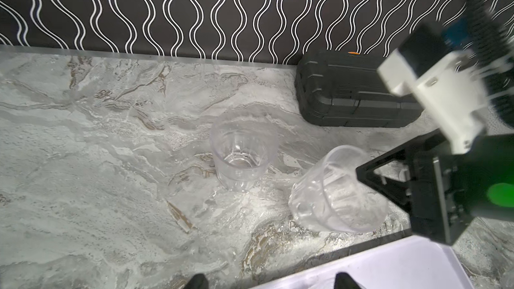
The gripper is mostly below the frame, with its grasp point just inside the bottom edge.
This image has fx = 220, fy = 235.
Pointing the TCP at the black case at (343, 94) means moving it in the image up.
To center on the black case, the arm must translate right.
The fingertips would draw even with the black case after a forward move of 31.9 cm.
